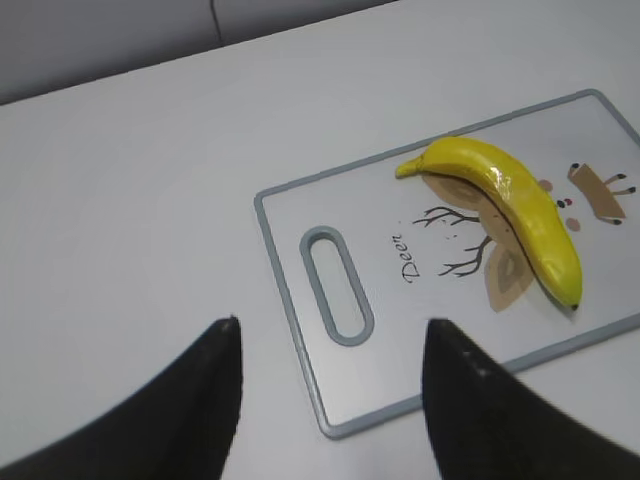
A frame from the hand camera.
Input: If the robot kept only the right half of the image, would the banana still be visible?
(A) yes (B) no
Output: A
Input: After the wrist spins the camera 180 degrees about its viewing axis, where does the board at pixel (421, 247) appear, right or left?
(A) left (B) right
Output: A
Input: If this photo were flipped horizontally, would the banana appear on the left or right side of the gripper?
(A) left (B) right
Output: A
